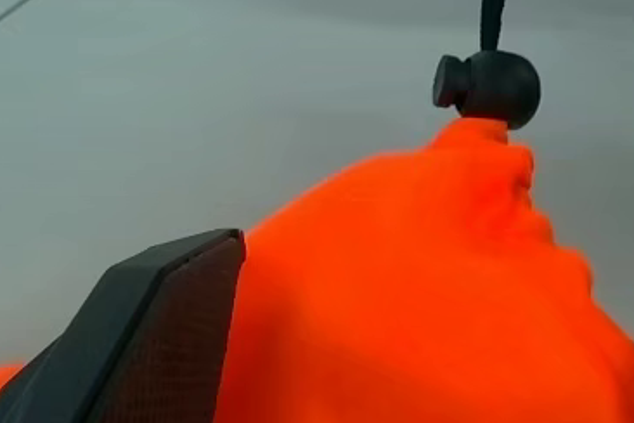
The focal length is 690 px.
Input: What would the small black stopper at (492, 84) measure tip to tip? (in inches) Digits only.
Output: 0.9
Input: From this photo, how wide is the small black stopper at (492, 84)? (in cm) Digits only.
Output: 1.4
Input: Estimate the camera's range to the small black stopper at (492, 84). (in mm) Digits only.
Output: 140
